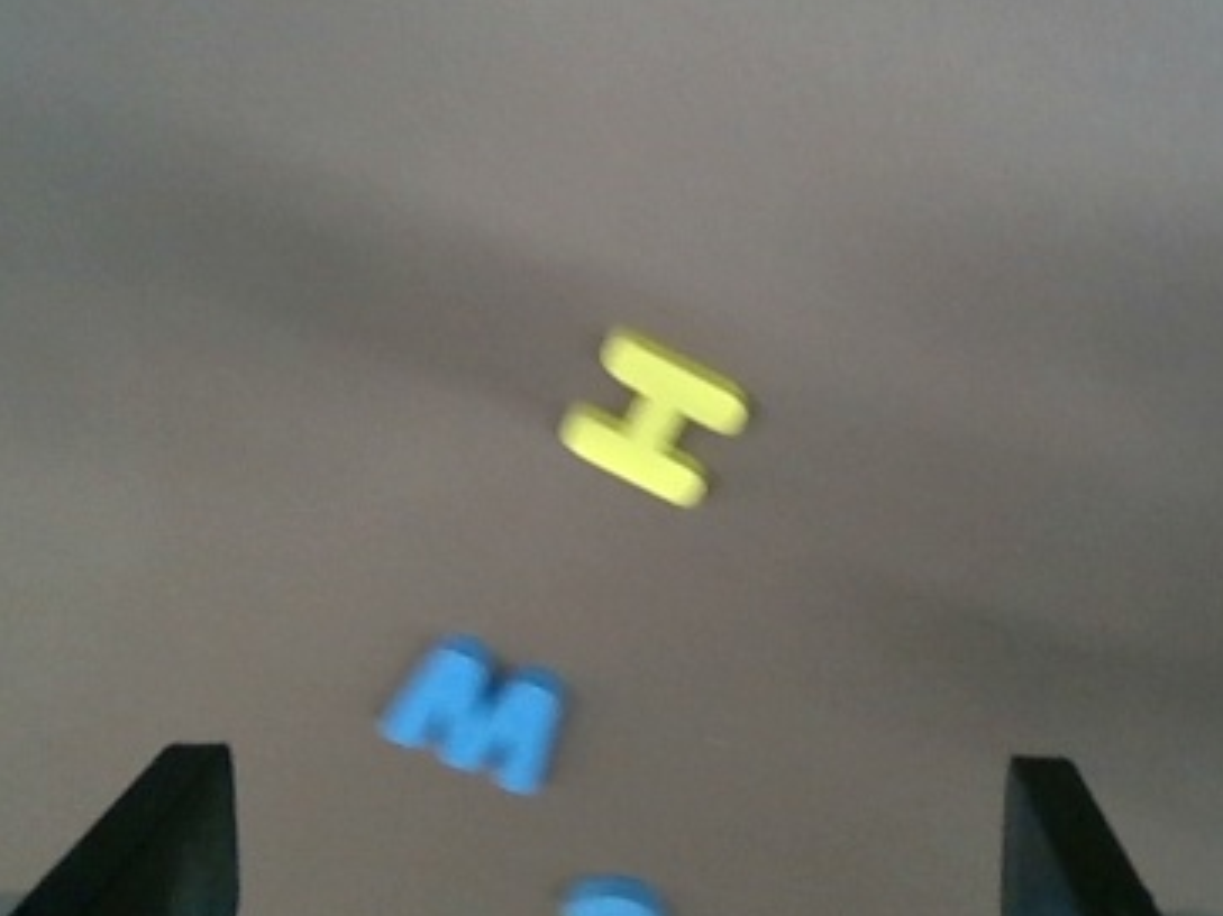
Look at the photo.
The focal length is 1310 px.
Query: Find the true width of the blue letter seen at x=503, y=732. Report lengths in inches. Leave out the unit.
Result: 1.0
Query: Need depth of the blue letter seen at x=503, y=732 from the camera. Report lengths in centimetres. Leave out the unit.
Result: 31.7
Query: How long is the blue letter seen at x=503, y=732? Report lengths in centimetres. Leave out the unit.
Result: 3.8
